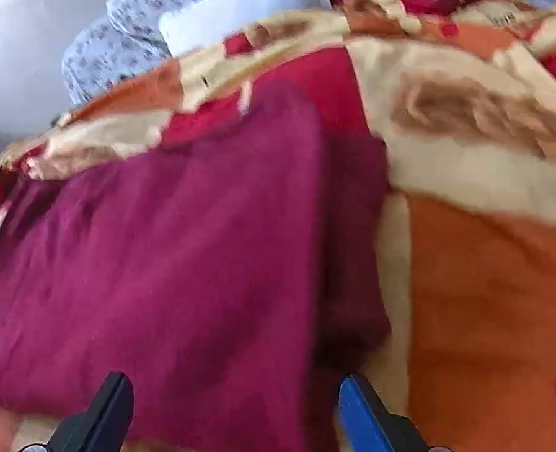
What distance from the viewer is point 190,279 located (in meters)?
0.18

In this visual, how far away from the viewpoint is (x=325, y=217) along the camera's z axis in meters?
0.18

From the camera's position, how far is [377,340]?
0.16 meters

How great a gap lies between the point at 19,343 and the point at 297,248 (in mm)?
226

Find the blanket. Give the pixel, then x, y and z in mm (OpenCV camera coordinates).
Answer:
(522, 285), at (129, 26, 169)

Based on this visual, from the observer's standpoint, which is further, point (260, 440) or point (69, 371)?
point (69, 371)

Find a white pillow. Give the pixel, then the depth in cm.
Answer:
(249,6), 71.8 cm

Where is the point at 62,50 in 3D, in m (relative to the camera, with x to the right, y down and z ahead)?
(-0.795, -0.714, 1.196)

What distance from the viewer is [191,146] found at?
11.32 inches

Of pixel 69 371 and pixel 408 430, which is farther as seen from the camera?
pixel 69 371

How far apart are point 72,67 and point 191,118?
739mm

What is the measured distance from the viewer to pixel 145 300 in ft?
0.62

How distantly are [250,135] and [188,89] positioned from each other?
0.33 meters

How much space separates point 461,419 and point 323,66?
0.35 metres

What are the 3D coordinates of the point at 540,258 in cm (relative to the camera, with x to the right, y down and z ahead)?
(14.4, 1.2, 17.2)

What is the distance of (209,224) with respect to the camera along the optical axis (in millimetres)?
204

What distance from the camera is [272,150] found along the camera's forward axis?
0.745ft

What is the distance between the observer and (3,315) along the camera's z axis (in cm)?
26.6

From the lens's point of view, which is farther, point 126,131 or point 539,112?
point 126,131
